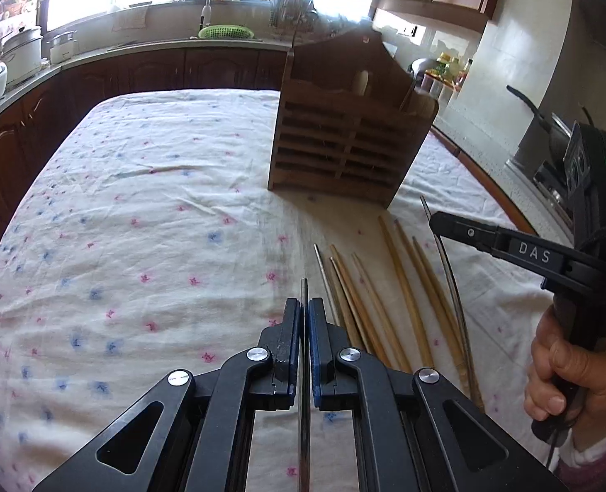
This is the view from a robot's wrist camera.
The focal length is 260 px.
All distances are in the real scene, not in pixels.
Distance (the spot at <143, 58>, the spot at <139, 57>): 2.1 centimetres
the spot at <271, 271> depth from viewpoint: 19.3 centimetres
the spot at <118, 141> depth (from camera): 26.6 centimetres
measured depth of the spot at <139, 57>: 75.2 centimetres
Distance (the spot at <118, 141>, the spot at <221, 54>): 97.6 centimetres
proximity winner the spot at <290, 56> vs the spot at <143, 58>: the spot at <290, 56>
lens-to-spot at <390, 118> distance: 20.2 centimetres
distance from camera to the spot at <221, 54>: 89.6 centimetres
